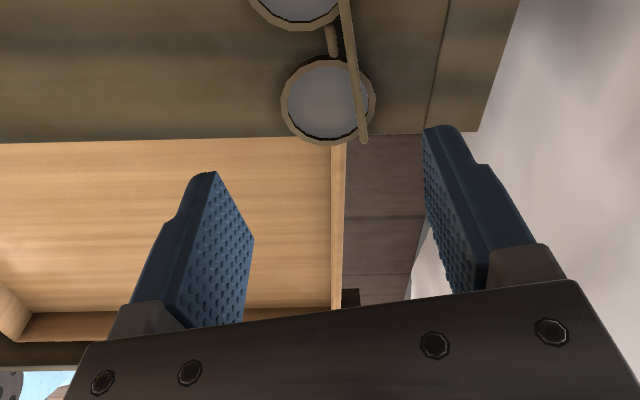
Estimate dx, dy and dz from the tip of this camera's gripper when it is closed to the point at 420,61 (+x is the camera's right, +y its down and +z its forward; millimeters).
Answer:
(41, -57, 25)

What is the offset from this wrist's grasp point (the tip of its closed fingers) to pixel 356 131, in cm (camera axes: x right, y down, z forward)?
(1.5, -3.0, 4.4)

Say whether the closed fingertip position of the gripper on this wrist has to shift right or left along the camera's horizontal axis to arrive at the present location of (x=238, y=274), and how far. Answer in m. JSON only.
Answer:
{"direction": "left", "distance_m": 0.031}

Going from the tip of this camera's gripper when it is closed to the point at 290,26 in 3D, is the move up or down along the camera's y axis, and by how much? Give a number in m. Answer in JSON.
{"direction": "up", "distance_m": 0.065}

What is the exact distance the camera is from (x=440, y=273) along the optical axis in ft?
1.428

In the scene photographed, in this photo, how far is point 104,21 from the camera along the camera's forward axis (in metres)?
0.144

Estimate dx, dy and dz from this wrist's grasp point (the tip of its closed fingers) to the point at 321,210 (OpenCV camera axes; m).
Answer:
(-0.001, 0.014, 0.224)

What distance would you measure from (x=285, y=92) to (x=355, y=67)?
3.3 centimetres

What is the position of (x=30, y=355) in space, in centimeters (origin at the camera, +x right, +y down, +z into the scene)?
(-36.2, 19.4, 45.1)

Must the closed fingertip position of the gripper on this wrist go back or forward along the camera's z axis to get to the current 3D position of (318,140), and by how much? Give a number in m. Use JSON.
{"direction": "forward", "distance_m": 0.047}

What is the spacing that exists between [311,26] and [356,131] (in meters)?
0.053

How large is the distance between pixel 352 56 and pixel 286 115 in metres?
0.041

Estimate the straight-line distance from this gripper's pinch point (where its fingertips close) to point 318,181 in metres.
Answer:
0.198

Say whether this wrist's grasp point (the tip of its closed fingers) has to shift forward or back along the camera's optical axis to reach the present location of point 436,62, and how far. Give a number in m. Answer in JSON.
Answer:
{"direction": "forward", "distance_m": 0.026}

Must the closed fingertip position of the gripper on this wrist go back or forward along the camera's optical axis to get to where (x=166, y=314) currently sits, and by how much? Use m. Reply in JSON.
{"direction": "back", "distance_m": 0.044}

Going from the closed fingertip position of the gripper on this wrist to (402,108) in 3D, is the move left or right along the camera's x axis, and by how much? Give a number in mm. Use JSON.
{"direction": "right", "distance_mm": 37}

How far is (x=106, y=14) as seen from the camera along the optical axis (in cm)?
14.2

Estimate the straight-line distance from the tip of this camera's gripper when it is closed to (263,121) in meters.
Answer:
0.065

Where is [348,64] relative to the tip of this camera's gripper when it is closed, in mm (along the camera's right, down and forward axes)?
(9, -53, 18)

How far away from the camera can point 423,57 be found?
0.156 m
